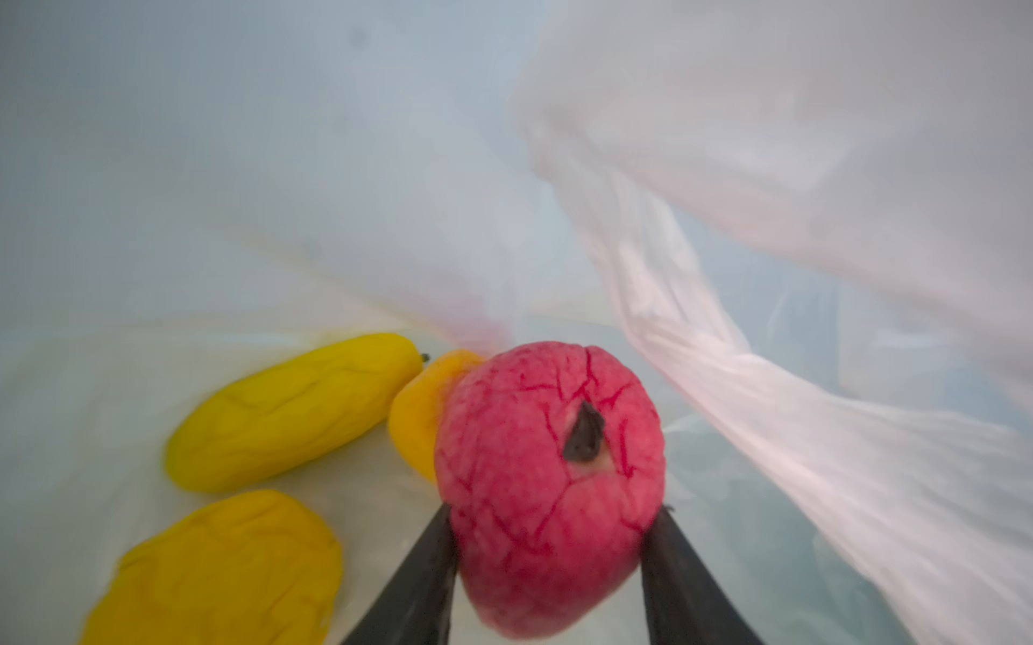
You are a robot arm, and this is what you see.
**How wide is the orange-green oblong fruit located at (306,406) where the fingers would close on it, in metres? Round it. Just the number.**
0.05

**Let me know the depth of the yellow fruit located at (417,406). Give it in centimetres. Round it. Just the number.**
17

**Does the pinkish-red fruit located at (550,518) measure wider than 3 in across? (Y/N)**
N

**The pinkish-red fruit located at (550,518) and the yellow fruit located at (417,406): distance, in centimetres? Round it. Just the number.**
12

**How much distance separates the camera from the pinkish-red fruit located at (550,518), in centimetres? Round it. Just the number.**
7

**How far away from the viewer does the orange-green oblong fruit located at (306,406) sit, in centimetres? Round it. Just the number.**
18

